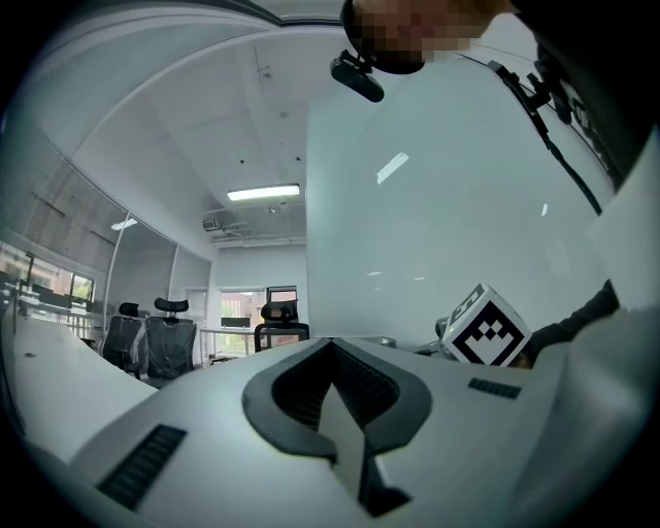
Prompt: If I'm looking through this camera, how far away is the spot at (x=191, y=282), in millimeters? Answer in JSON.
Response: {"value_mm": 2798}

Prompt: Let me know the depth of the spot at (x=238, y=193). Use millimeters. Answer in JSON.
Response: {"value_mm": 2195}

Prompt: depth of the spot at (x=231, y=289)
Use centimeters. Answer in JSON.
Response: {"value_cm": 373.3}

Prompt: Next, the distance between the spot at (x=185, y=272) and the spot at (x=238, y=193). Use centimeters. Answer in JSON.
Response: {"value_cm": 215.4}

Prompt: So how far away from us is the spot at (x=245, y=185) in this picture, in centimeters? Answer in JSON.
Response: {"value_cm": 300.6}

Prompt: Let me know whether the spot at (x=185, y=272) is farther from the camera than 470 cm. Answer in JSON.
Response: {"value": false}

